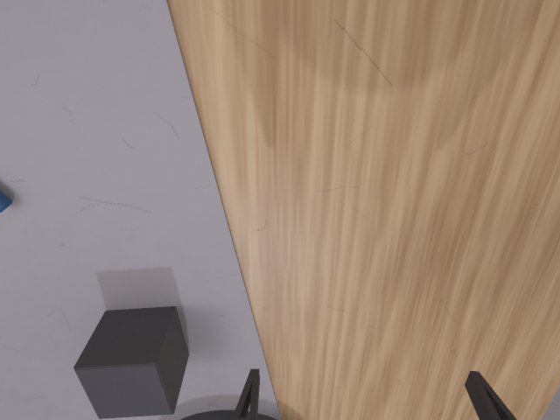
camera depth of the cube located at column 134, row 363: 17 centimetres
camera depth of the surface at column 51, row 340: 22 centimetres
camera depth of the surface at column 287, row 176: 17 centimetres
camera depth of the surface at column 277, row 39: 14 centimetres
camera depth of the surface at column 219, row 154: 16 centimetres
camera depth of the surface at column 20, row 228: 18 centimetres
